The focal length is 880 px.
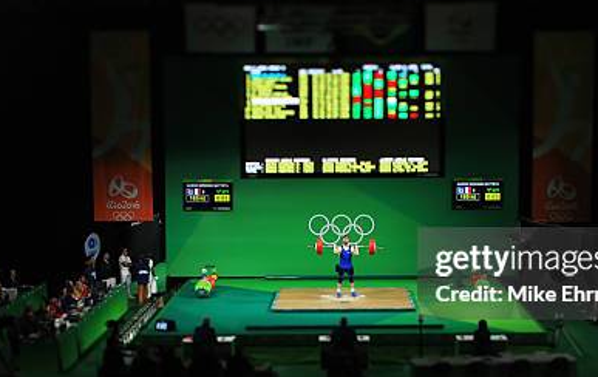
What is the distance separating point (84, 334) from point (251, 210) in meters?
5.42

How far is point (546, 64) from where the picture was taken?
55.0ft

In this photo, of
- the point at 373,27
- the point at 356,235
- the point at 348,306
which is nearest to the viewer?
the point at 373,27

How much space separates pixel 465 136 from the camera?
1739 centimetres

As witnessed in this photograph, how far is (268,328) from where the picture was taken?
1364cm

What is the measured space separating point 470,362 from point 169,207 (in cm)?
858

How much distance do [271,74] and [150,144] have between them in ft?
9.17

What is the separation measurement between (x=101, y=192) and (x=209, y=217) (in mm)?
2169

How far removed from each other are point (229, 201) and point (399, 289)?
3869 millimetres

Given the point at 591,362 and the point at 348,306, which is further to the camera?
the point at 348,306

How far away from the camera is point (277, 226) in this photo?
17809mm

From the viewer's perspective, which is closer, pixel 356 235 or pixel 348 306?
pixel 348 306

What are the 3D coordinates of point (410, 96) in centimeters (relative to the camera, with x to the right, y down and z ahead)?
(211, -175, 1664)

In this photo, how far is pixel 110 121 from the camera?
1727 cm

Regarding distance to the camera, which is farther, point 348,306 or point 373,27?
point 348,306

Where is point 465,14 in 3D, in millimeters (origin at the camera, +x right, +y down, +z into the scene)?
(3088, -3219, 16174)

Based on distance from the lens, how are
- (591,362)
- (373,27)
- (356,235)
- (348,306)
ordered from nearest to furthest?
(373,27) → (591,362) → (348,306) → (356,235)

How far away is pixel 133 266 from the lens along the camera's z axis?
17.0 meters

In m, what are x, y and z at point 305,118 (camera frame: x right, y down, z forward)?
(0.12, -1.32, 16.58)

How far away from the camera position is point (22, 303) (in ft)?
48.5

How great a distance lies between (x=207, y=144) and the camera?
57.7ft

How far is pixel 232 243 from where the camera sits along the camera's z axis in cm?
1790

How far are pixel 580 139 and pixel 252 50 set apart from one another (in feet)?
21.4
